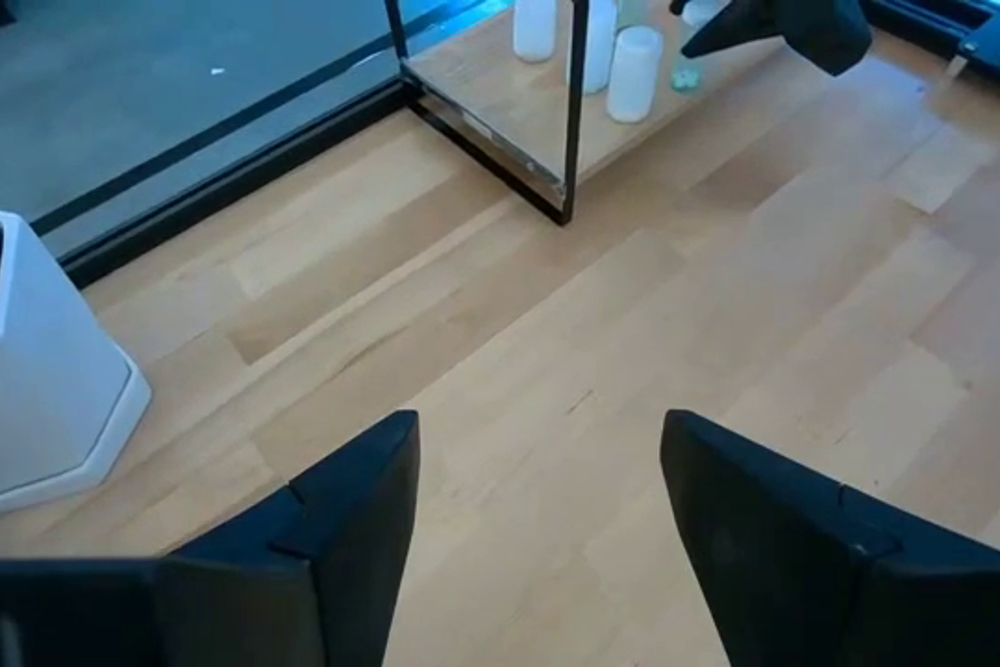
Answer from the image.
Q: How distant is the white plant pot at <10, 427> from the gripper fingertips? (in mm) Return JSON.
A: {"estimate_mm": 322}
